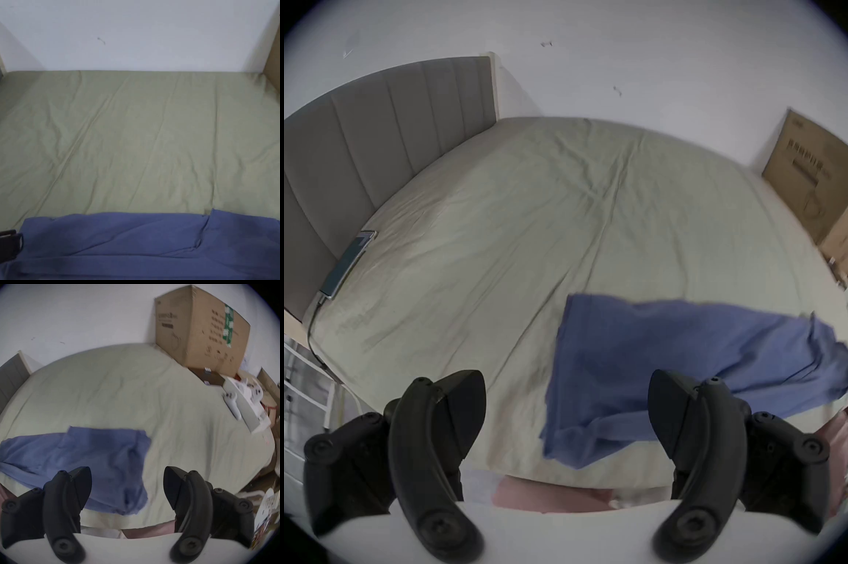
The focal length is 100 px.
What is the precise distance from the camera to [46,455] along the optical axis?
0.647ft

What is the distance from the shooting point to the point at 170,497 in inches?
3.47

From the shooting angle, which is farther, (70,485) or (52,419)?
(52,419)

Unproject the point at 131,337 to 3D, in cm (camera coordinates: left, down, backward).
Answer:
(5.5, -83.0, -76.8)

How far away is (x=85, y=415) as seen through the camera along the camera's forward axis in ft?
0.918

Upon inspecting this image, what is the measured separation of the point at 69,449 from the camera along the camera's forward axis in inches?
8.40

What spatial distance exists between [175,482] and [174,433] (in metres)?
0.182

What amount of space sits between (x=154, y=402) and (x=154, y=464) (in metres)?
0.189

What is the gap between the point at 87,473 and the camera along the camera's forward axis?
0.318 feet

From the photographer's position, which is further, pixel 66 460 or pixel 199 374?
pixel 199 374

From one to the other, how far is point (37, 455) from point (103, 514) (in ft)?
0.816

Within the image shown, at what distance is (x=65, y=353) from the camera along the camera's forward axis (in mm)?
712

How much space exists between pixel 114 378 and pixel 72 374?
28.3cm

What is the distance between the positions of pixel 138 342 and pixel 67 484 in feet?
3.754

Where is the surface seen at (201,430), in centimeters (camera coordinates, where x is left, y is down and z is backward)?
(-17.8, 1.8, -26.6)

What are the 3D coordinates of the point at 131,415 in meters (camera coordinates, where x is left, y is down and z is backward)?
(0.022, -0.025, -0.286)

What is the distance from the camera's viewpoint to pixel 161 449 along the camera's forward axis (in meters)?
0.232

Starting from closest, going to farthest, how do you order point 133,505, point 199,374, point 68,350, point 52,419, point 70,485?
point 70,485, point 133,505, point 52,419, point 199,374, point 68,350

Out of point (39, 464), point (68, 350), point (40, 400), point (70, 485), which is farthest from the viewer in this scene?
point (68, 350)

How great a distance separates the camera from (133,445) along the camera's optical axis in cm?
23.1

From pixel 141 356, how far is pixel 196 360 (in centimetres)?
33.5

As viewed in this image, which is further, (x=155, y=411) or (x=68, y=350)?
(x=68, y=350)

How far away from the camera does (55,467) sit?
0.596ft
